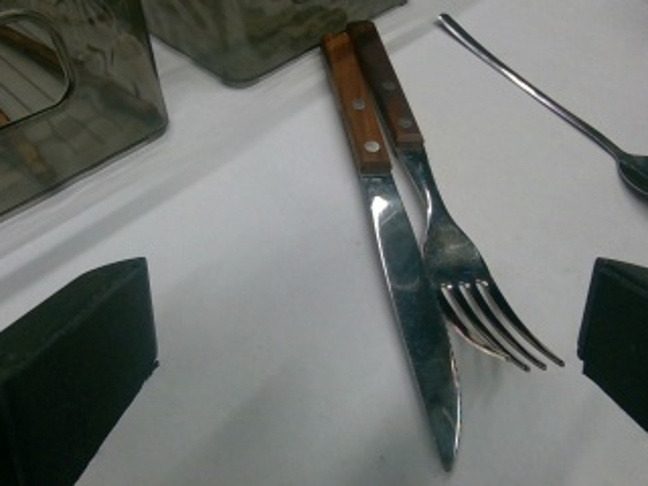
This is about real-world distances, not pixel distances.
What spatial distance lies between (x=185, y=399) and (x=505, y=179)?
15.1cm

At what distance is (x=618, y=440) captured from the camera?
12.6cm

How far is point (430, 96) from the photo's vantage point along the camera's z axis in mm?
220

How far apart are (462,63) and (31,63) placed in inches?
8.57

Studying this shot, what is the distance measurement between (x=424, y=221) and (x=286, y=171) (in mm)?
59

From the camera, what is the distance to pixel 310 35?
225mm

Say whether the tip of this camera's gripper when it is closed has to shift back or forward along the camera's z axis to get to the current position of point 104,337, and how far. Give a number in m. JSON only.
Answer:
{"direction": "back", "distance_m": 0.043}

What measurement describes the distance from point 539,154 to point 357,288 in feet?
0.374

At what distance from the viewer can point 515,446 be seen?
0.405 ft

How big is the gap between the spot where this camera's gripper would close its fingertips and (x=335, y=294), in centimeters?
3.7

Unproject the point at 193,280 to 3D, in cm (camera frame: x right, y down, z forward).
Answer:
(-4.4, 1.3, 14.8)

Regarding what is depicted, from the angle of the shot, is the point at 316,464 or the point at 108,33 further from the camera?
the point at 108,33

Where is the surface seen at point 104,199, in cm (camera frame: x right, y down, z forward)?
(-8.3, -1.6, 16.6)

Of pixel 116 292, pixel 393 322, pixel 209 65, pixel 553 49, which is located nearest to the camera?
pixel 116 292

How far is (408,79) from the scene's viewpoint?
0.227 m

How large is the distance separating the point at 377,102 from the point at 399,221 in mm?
69

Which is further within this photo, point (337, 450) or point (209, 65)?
point (209, 65)

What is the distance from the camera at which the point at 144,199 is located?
0.168 metres

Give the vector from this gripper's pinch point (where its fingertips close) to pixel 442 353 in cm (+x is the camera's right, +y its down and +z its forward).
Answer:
(2.6, 2.6, 2.0)

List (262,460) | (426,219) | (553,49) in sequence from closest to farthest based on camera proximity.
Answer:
(262,460) → (426,219) → (553,49)

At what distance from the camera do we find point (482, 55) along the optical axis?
9.65 inches

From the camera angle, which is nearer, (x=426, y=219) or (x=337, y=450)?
(x=337, y=450)

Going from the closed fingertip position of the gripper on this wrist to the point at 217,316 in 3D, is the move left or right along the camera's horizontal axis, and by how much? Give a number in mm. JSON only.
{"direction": "left", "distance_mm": 44}

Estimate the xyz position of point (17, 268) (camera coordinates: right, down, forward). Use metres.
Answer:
(-0.103, 0.008, 0.146)

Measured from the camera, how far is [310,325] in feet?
0.464

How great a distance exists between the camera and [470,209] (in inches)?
6.93

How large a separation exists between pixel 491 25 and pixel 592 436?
0.787ft
